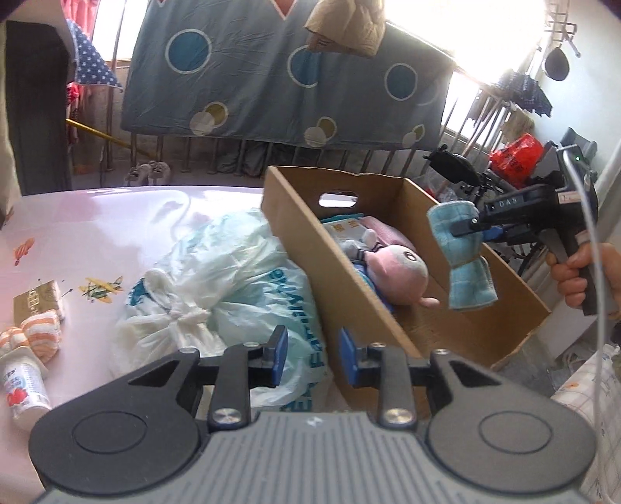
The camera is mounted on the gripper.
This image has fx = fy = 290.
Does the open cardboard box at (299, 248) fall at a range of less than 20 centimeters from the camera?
No.
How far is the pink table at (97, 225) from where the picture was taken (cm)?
37 centimeters.
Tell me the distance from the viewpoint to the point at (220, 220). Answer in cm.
28 centimeters.
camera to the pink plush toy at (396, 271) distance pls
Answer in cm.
38 centimeters.
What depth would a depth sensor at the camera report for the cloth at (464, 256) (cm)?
34 centimeters.
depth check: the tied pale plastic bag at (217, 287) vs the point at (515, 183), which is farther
The point at (515, 183).
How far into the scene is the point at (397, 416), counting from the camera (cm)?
6 centimeters.
